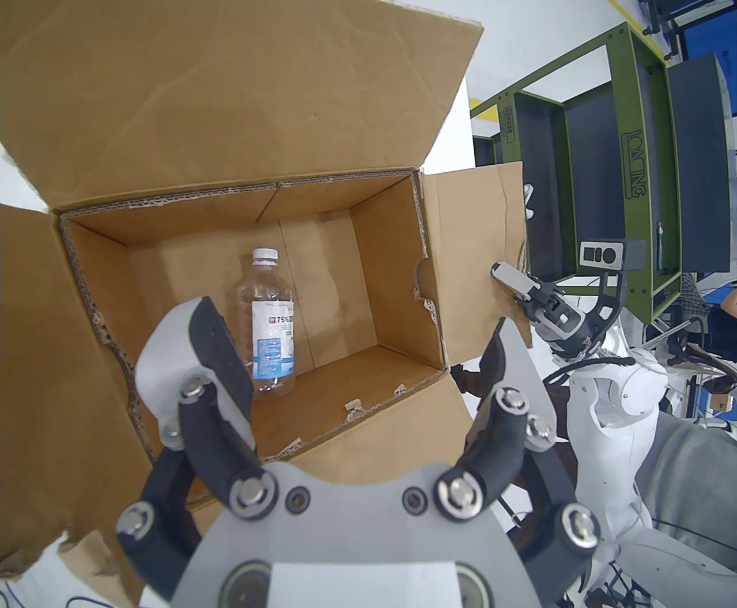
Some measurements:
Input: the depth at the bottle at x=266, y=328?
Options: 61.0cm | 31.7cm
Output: 31.7cm
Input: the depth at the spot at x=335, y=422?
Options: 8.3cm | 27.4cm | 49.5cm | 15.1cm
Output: 27.4cm
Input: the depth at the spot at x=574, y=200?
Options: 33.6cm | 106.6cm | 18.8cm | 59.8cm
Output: 106.6cm
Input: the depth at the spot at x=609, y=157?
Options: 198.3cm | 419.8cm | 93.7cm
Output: 93.7cm
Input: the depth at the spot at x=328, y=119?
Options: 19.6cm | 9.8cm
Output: 19.6cm
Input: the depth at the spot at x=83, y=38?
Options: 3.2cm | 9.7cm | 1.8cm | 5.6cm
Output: 9.7cm
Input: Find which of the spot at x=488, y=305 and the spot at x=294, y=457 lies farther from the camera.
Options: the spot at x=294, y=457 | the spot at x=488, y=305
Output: the spot at x=488, y=305
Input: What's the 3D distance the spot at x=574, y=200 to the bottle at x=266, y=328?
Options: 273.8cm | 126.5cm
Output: 126.5cm
